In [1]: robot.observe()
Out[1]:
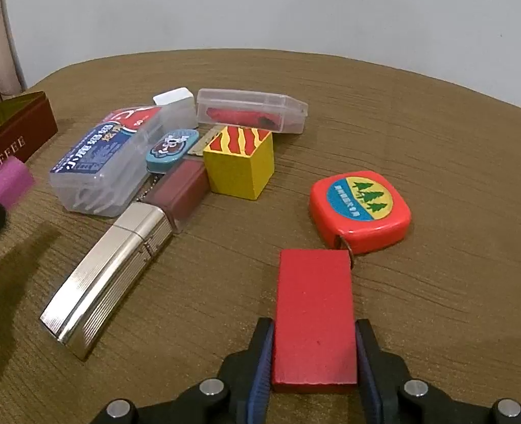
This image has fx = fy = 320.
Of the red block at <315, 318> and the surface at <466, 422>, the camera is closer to the surface at <466, 422>.
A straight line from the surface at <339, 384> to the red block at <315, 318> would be 0.03 m long.
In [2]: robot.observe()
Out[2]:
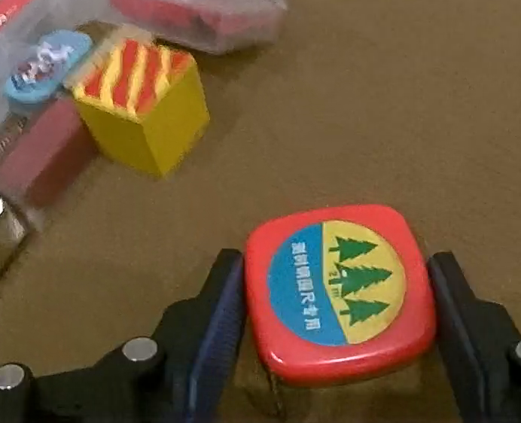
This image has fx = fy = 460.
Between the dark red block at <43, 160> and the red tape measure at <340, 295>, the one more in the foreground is the red tape measure.
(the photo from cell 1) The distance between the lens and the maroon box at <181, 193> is 0.17 m.
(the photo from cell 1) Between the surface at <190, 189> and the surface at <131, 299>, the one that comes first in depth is the surface at <131, 299>.
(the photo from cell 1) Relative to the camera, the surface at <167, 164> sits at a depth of 0.19 m.
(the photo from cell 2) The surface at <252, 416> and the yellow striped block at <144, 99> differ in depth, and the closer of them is the surface at <252, 416>.
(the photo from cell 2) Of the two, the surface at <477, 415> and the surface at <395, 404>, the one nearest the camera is the surface at <477, 415>.
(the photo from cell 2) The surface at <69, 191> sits 0.17 m from the camera.
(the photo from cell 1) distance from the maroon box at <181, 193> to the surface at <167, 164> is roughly 0.03 m
